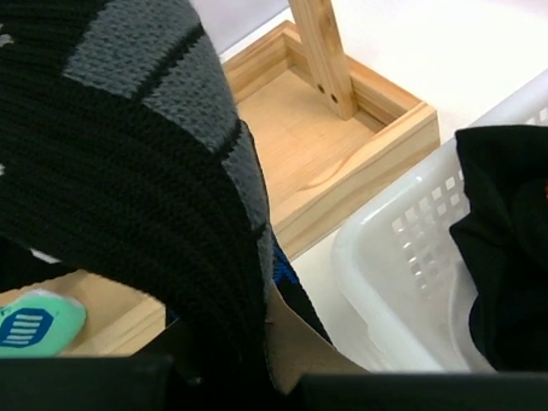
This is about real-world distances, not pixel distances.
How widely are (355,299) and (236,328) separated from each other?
7.18 inches

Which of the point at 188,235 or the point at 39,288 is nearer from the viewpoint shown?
the point at 188,235

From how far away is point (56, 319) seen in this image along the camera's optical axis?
40.9 cm

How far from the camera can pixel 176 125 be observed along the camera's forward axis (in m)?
0.072

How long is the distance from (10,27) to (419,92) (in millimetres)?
458

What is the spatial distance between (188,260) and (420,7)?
0.568 m

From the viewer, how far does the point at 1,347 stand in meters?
0.384

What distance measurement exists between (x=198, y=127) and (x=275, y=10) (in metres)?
0.667

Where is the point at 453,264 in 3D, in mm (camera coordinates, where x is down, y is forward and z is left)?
(39, 321, -118)

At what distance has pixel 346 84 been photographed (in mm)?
450

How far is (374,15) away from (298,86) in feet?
0.460

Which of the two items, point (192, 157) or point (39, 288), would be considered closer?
point (192, 157)

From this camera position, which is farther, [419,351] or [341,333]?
[341,333]

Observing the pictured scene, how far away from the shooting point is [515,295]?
9.90 inches

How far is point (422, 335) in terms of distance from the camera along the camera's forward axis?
0.305m

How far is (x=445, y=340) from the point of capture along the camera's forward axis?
309mm

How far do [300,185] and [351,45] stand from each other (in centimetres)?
21.1

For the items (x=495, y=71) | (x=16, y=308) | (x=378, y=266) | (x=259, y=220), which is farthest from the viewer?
(x=495, y=71)

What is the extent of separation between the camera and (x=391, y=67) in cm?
51.3

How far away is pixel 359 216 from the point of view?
0.923 ft

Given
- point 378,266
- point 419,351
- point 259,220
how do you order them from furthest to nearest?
point 378,266, point 419,351, point 259,220

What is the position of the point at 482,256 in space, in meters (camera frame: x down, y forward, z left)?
(0.027, 0.257, -0.110)

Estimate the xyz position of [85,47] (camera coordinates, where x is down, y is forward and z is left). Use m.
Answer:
(-0.023, 0.066, 0.027)
